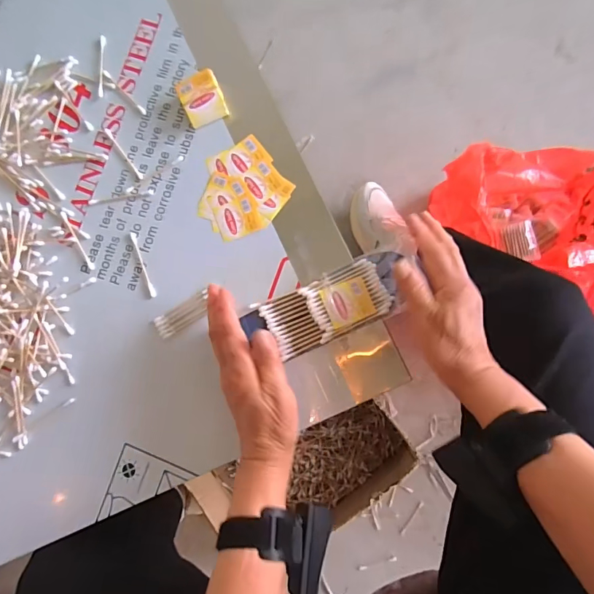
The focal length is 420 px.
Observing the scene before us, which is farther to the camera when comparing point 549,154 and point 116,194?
point 549,154

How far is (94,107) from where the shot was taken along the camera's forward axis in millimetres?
469

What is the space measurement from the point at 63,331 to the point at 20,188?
0.170 metres

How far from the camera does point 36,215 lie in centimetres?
45.8

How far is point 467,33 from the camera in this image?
0.931 metres

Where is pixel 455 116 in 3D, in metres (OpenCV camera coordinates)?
(0.332, -0.377, 0.906)

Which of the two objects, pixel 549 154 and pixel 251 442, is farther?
pixel 549 154

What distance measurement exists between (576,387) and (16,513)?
0.550m

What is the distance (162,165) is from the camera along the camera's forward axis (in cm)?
45.5

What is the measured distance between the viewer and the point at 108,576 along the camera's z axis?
1.590 ft

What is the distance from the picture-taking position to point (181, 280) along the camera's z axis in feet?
1.425

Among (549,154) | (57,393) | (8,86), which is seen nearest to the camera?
(57,393)

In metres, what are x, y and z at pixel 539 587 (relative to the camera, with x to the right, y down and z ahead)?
(0.187, 0.224, 0.326)

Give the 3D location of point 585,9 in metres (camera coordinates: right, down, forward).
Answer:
(0.602, -0.601, 0.919)

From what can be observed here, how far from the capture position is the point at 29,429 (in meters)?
0.430

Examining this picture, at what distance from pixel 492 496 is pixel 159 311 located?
340 mm

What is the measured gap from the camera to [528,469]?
29.4 centimetres

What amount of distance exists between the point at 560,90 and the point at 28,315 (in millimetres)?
1012

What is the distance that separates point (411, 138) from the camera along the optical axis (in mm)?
904

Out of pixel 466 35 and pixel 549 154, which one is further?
pixel 466 35

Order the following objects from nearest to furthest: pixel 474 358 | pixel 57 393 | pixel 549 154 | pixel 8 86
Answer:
1. pixel 474 358
2. pixel 57 393
3. pixel 8 86
4. pixel 549 154

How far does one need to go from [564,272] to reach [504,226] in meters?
0.137

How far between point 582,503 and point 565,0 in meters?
1.055
